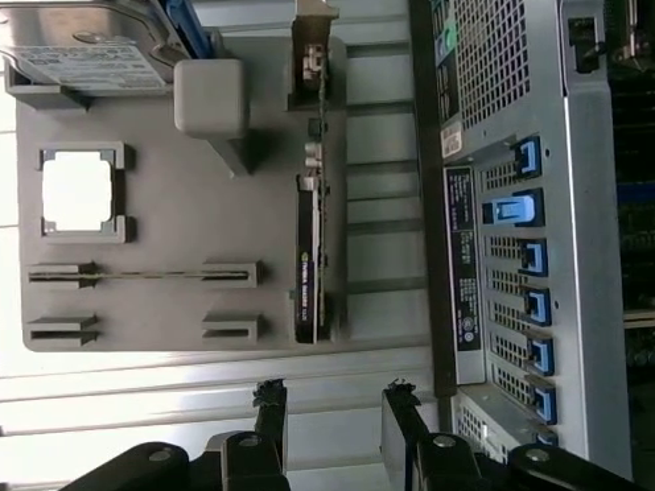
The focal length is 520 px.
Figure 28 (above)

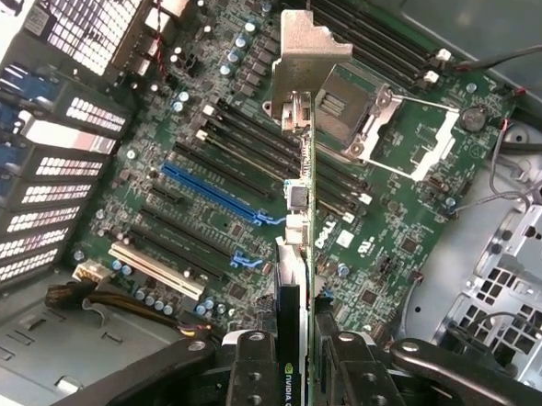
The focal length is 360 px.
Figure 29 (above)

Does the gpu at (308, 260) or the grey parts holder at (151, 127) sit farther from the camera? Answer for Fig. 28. grey parts holder
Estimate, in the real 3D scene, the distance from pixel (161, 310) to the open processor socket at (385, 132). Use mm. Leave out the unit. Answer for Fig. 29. 251
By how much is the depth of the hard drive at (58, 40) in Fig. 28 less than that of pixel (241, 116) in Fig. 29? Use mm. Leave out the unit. 73
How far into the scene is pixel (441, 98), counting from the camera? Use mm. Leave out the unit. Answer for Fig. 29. 315
